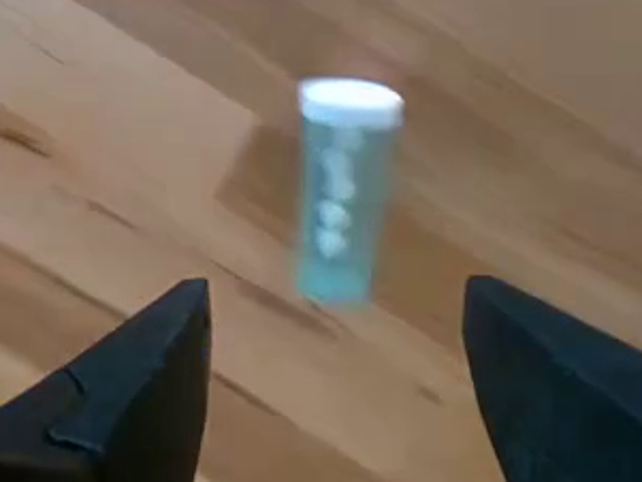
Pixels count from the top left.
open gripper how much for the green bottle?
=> 2.8 cm
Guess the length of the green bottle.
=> 7.6 cm
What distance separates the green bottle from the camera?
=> 21.4 cm
